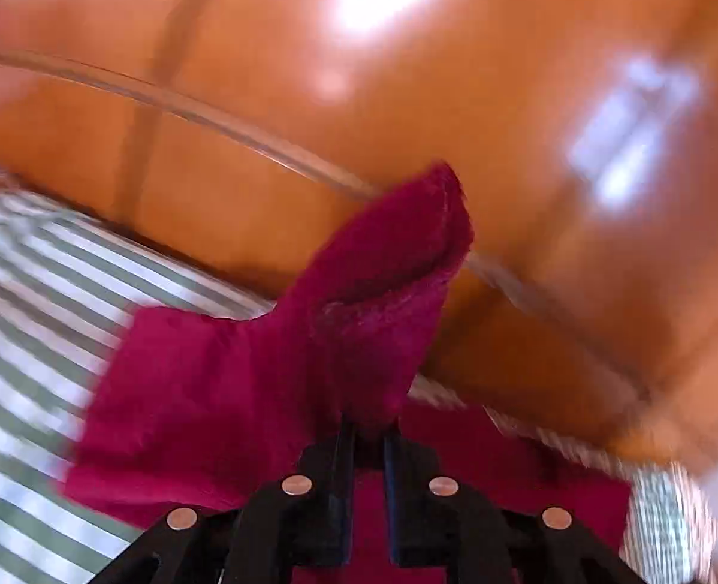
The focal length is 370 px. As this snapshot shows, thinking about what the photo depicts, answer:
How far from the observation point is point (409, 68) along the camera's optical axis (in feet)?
0.910

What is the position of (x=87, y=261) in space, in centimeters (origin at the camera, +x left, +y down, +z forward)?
(24.8, -3.5, 27.1)

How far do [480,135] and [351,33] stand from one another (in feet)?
0.480

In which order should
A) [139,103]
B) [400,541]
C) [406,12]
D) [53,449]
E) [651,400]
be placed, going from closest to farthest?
[400,541] → [53,449] → [406,12] → [139,103] → [651,400]

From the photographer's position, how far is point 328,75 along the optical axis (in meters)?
0.285

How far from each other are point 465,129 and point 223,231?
10.32 inches

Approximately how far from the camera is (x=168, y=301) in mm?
280

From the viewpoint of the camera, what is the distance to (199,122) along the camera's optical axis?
309 mm

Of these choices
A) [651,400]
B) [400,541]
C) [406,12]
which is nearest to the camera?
[400,541]

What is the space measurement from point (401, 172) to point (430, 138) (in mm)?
43

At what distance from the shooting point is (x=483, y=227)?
35.1 centimetres

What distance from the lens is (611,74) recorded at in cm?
24.5

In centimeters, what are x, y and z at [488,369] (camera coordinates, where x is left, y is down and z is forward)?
(-16.7, 9.7, 44.6)

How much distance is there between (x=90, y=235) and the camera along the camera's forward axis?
11.62 inches

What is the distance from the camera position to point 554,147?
11.73 inches

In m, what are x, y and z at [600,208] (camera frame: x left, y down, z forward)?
(-0.254, -0.094, 0.322)

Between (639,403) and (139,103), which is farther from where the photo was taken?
(639,403)

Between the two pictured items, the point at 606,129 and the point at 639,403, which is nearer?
the point at 606,129

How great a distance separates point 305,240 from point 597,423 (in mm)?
548

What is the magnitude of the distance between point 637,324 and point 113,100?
68.4 cm

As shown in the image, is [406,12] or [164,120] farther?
[164,120]

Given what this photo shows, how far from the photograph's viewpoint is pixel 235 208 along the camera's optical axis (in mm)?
357

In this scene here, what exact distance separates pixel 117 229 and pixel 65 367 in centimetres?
24.3
